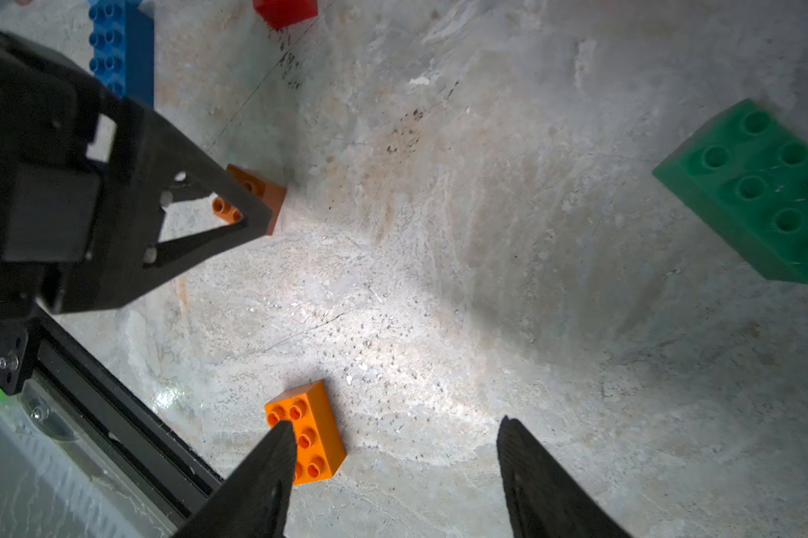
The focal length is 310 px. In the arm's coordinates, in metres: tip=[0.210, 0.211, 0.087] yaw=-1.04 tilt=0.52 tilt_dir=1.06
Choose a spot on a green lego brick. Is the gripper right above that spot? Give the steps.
Green lego brick: at (740, 172)
Where the gripper would land: (430, 355)
Gap right in the image ≈ 0.123 m
Gap up in the image ≈ 0.085 m
Image right, in the arm's axes = (cos(yaw), sin(yaw)) = (cos(-1.04), sin(-1.04)) = (0.506, -0.862)
Image up, in the arm's axes = (-sin(yaw), cos(yaw)) = (0.862, 0.506)
Move = gap right × image right + gap up × image up = 0.123 × (0.506, -0.862) + 0.085 × (0.862, 0.506) = (0.136, -0.063) m
New position = tip + move = (0.210, 0.211) + (0.136, -0.063) = (0.346, 0.148) m
Length of the move = √(0.136² + (-0.063)²) = 0.150 m
Lined up (within 0.02 m)? 0.150 ≥ 0.02, so no
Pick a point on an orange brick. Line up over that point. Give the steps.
Orange brick: at (301, 404)
Where the gripper would land: (430, 355)
Gap right in the image ≈ -0.072 m
Gap up in the image ≈ -0.028 m
Image right, in the arm's axes = (cos(yaw), sin(yaw)) = (cos(-1.04), sin(-1.04)) = (0.506, -0.862)
Image up, in the arm's axes = (-sin(yaw), cos(yaw)) = (0.862, 0.506)
Move = gap right × image right + gap up × image up = -0.072 × (0.506, -0.862) + (-0.028) × (0.862, 0.506) = (-0.061, 0.048) m
New position = tip + move = (0.210, 0.211) + (-0.061, 0.048) = (0.149, 0.259) m
Length of the move = √((-0.061)² + 0.048²) = 0.078 m
Already lined up (within 0.02 m)? 0.078 ≥ 0.02, so no
